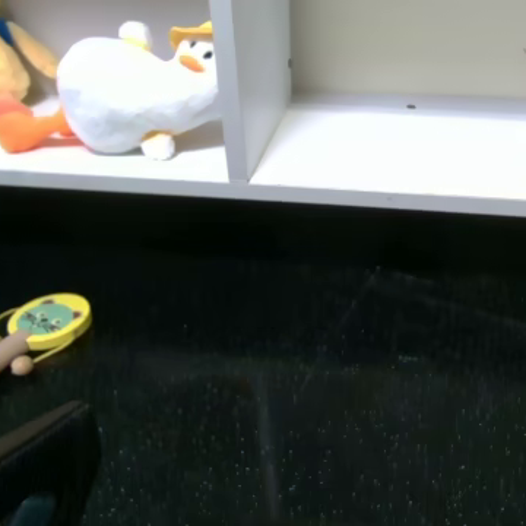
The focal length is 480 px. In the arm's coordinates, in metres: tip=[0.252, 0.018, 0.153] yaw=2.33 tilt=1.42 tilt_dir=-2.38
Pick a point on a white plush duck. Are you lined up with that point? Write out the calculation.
White plush duck: at (132, 94)
Where the gripper would land if lowered vertically: below the image
Gap right in the image ≈ -0.129 m
Gap up in the image ≈ 0.249 m
Image right, in the arm's axes = (cos(yaw), sin(yaw)) = (cos(2.33), sin(2.33)) = (-0.688, 0.725)
Image up, in the arm's axes = (-sin(yaw), cos(yaw)) = (-0.725, -0.688)
Move = gap right · image right + gap up · image up = -0.129 · (-0.688, 0.725) + 0.249 · (-0.725, -0.688) = (-0.092, -0.265) m
Goal = tip + move = (0.252, 0.018) + (-0.092, -0.265) = (0.160, -0.247) m
Length of the move = √((-0.092)² + (-0.265)²) = 0.281 m
Lined up (within 0.02 m)? 0.281 ≥ 0.02, so no
